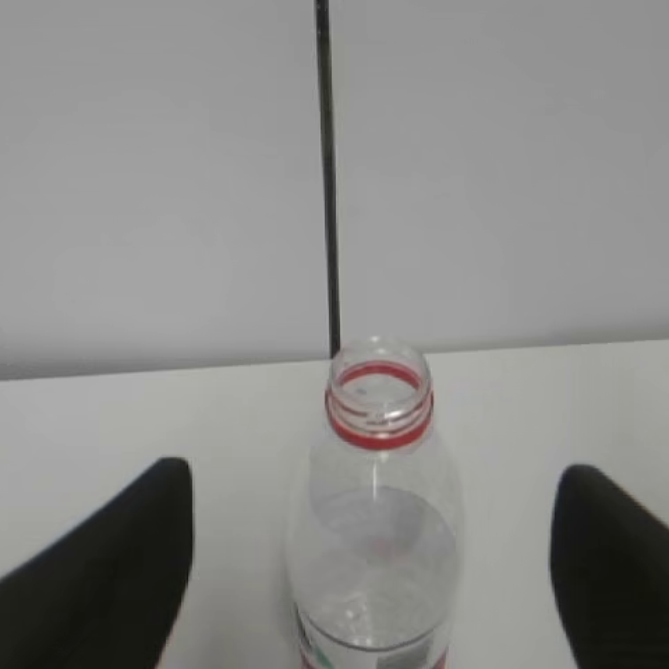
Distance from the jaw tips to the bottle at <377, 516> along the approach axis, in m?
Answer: Around 0.071 metres forward.
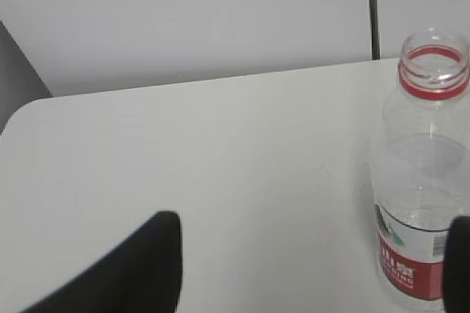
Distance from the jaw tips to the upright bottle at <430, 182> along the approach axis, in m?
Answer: Around 0.117 metres forward.
